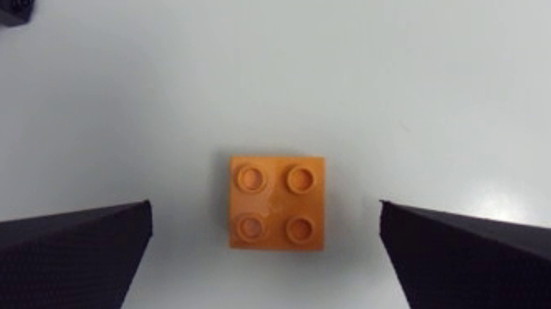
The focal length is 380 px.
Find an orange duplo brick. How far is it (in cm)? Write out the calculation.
Pixel: (277, 182)
Opposite edges: (230, 204), (323, 204)
Span in the image = 323 - 230 = 93 px
True span: about 3.0 cm
Depth = focal length * true span / span in the image = 380 * 3.0 / 93 = 12.3 cm
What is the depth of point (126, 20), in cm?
16.0
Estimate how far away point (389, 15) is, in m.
0.149
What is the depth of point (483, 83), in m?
0.140
